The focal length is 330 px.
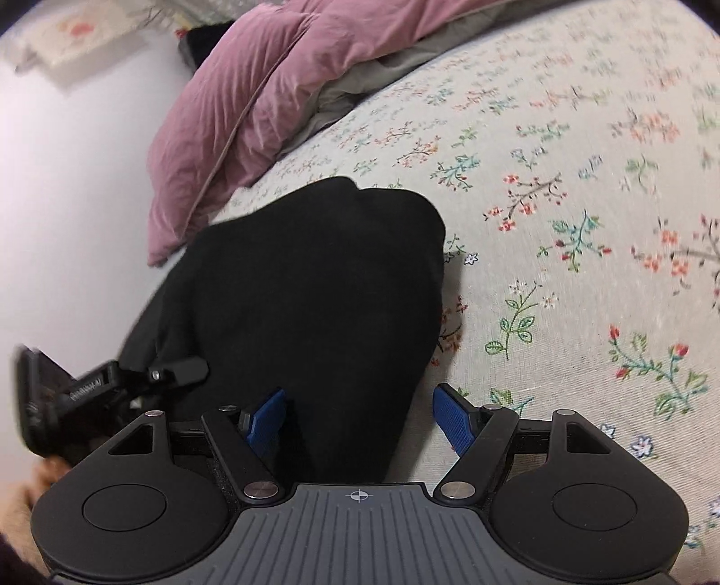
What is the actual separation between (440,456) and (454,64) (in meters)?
0.48

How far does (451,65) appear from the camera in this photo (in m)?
0.37

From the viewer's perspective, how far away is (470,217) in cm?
17.0

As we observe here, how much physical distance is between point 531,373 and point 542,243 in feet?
0.19

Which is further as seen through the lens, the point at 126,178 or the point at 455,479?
the point at 126,178

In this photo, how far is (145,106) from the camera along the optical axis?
1.13 m

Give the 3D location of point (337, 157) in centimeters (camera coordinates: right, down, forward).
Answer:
(-3.3, -19.6, 39.4)

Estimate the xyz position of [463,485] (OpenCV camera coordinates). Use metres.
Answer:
(0.020, 0.034, 0.059)

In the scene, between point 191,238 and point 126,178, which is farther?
point 126,178

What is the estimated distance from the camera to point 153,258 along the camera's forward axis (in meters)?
0.87

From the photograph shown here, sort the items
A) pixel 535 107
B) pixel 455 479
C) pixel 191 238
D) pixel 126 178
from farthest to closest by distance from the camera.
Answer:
pixel 126 178
pixel 191 238
pixel 535 107
pixel 455 479

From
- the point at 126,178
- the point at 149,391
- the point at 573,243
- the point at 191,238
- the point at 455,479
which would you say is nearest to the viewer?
the point at 455,479

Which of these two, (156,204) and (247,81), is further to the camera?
(156,204)

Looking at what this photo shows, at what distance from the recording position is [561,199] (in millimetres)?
133

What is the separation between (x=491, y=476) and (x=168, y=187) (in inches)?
35.76

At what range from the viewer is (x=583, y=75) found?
171 millimetres

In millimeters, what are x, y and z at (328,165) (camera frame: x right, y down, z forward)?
(-45, -189, 401)

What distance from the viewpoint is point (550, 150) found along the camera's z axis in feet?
0.51

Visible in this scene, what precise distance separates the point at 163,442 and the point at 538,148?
21.8 centimetres

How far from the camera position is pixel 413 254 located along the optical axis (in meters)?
0.15

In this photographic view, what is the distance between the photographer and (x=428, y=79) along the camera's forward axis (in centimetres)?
38.3

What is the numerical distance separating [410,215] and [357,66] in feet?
1.77

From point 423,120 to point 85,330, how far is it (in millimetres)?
1021
